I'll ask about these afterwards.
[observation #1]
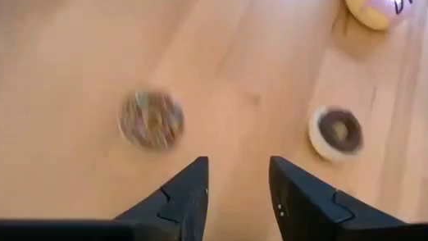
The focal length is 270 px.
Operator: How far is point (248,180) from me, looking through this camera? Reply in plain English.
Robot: Point (248,180) sits 226 mm from the camera.
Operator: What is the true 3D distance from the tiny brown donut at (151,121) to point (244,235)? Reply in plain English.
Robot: The distance from the tiny brown donut at (151,121) to point (244,235) is 121 mm.
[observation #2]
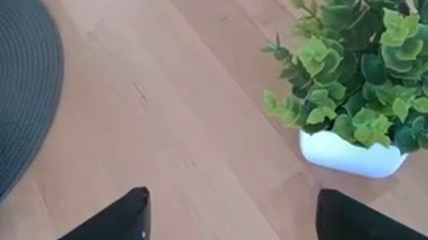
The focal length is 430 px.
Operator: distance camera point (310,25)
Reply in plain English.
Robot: The depth at point (310,25) is 232 mm.
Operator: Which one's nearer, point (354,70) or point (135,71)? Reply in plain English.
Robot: Of point (354,70) and point (135,71), the shallower in depth is point (354,70).
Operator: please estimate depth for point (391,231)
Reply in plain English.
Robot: The camera is separated from point (391,231) by 81 mm.
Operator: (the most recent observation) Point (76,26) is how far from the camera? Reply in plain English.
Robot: Relative to the camera, point (76,26) sits at a depth of 426 mm.
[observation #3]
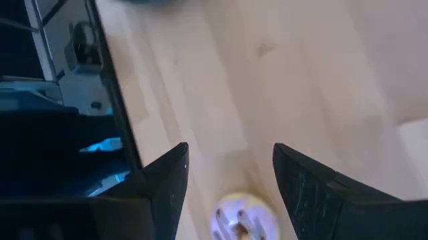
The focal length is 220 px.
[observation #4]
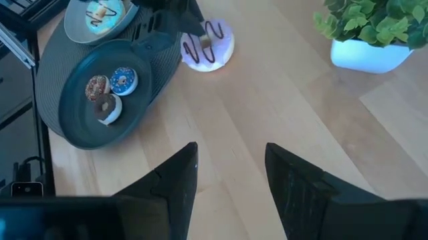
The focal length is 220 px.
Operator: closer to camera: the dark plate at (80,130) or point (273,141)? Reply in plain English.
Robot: Between point (273,141) and the dark plate at (80,130), the nearer to the camera turns out to be point (273,141).
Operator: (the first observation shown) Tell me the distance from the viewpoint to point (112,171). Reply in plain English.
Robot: The picture puts point (112,171) at a depth of 205 mm.
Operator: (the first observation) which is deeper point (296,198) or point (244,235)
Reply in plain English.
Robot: Ranking point (296,198) and point (244,235) by depth, the farther comes out as point (244,235).
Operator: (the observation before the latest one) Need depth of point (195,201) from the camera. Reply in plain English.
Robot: Along the camera's viewing axis, point (195,201) is 299 mm out.
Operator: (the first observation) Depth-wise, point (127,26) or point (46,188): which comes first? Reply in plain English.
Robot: Between point (127,26) and point (46,188), the one more in the foreground is point (46,188).
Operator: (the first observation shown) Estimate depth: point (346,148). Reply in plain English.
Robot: The depth of point (346,148) is 242 mm.
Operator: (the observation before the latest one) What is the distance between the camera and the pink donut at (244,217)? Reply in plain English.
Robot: The camera sees the pink donut at (244,217) at a depth of 226 mm.
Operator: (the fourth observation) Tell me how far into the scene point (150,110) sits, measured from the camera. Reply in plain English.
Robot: The camera is separated from point (150,110) by 344 mm.
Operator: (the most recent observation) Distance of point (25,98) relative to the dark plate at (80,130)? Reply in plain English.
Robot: The segment joining the dark plate at (80,130) and point (25,98) has a length of 221 mm.
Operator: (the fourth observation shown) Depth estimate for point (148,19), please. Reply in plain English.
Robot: The camera sees point (148,19) at a depth of 219 mm.
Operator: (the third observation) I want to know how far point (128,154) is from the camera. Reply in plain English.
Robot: The distance from the camera to point (128,154) is 356 mm.
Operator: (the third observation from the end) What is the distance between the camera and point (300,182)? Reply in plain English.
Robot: The depth of point (300,182) is 312 mm.
